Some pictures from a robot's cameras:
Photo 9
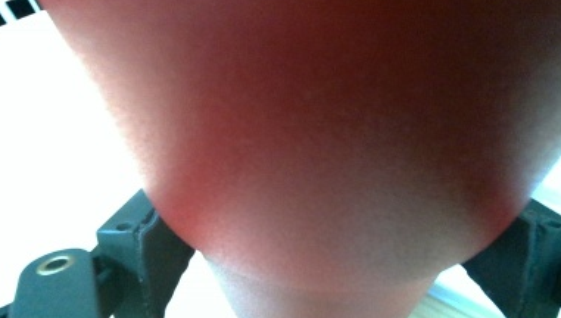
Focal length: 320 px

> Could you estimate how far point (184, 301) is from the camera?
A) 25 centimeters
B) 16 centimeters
B
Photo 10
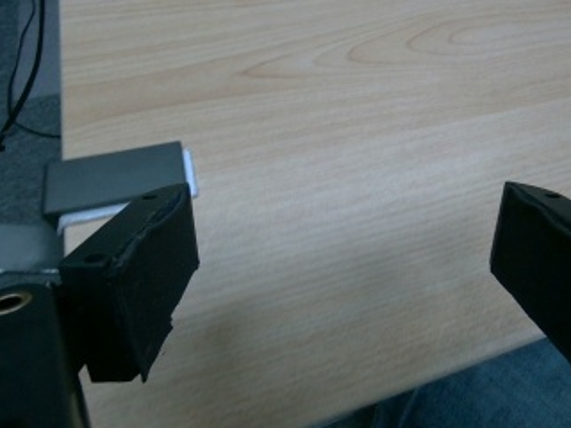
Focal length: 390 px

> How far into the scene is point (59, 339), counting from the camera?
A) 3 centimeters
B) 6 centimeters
B
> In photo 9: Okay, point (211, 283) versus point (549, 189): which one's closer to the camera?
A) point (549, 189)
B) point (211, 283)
B
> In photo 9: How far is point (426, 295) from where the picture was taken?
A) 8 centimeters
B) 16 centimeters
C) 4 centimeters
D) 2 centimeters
B
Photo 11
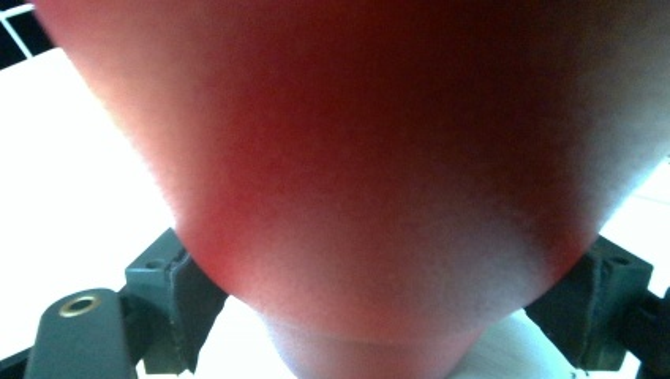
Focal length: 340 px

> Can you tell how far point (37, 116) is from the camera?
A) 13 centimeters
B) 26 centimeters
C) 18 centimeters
B
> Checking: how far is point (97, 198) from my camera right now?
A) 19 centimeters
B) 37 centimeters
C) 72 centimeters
A
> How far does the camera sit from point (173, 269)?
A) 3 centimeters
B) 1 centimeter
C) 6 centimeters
C
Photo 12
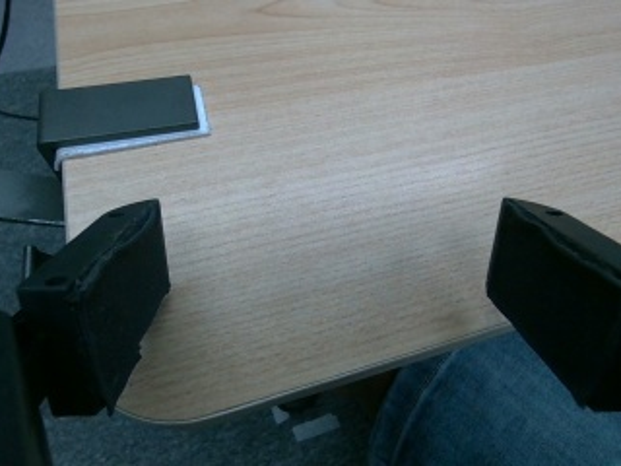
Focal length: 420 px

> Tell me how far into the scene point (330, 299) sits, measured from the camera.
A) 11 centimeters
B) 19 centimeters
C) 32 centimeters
A
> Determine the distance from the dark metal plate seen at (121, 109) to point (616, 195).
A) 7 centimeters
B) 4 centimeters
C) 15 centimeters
C
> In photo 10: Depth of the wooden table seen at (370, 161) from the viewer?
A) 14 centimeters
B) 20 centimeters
A
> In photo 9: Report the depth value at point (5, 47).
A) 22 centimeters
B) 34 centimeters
B
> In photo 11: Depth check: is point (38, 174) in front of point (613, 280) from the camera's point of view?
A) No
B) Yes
A
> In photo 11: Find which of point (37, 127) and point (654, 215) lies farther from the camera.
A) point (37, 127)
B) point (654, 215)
A
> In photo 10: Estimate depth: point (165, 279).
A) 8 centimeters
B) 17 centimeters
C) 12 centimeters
A
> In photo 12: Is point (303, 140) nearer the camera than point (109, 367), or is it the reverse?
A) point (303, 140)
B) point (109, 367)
B
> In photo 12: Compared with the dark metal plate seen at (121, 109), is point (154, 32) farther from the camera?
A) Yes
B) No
A
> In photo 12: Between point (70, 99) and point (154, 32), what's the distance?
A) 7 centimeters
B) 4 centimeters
B
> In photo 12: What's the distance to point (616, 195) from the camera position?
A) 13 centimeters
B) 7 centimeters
A
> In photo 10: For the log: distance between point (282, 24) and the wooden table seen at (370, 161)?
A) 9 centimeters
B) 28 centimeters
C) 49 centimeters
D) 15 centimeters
A
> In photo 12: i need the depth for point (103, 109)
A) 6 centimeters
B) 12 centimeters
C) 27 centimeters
B
